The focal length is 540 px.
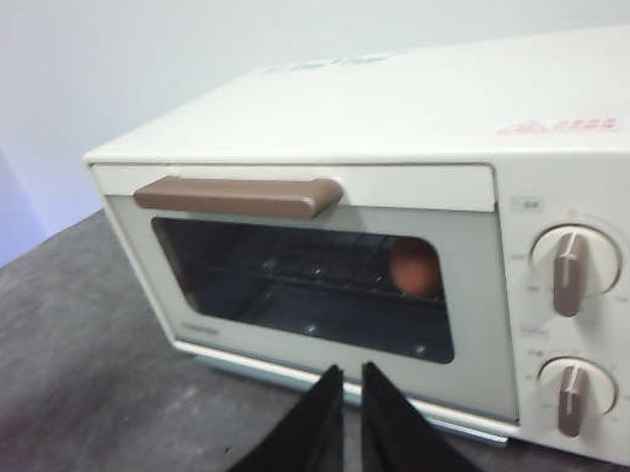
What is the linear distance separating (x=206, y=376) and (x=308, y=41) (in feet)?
1.55

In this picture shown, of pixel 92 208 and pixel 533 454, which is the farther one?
pixel 92 208

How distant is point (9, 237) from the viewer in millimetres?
1172

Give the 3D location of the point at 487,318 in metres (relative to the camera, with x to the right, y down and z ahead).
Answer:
(0.089, 0.043, 0.275)

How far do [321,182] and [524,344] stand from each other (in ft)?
0.43

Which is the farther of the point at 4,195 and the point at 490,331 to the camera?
the point at 4,195

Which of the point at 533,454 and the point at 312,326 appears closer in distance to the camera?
the point at 533,454

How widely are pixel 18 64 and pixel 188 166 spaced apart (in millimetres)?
839

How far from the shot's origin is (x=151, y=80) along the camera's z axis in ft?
2.90

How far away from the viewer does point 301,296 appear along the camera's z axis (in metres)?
0.49

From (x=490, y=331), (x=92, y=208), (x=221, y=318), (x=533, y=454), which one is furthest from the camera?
(x=92, y=208)

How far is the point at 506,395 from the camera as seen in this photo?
0.30 m

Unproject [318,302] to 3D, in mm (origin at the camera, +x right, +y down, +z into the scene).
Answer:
(3, 59, 479)

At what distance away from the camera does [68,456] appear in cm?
42.6

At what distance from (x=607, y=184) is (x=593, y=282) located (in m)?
0.05

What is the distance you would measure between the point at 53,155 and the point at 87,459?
81.3 centimetres

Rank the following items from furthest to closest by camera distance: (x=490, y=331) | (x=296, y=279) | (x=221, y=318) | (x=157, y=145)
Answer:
(x=296, y=279) > (x=221, y=318) > (x=157, y=145) > (x=490, y=331)

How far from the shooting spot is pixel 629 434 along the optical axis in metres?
0.26

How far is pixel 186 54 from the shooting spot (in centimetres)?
83.3

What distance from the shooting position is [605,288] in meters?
0.23

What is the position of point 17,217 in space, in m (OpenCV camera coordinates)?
(-0.617, -0.038, 1.179)

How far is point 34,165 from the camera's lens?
1133 mm

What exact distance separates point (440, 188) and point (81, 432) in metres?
0.36
